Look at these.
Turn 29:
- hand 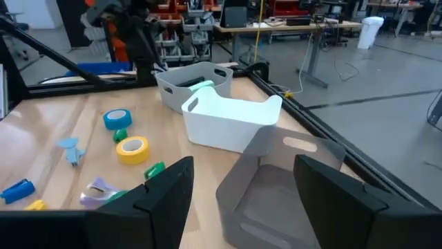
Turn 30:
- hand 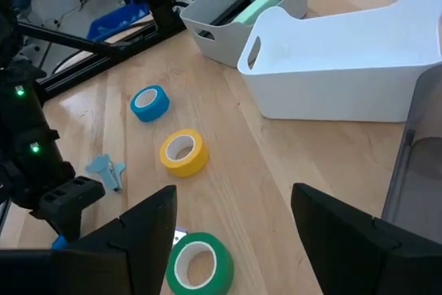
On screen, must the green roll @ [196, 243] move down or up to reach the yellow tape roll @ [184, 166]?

Up

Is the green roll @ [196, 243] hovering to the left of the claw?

Yes

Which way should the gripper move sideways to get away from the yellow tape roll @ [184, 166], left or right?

Right

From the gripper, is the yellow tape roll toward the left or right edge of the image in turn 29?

Left

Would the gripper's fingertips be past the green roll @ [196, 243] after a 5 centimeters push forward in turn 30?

No

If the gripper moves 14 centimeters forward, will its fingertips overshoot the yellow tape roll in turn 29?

No

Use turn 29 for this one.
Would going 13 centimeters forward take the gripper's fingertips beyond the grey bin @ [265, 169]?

No

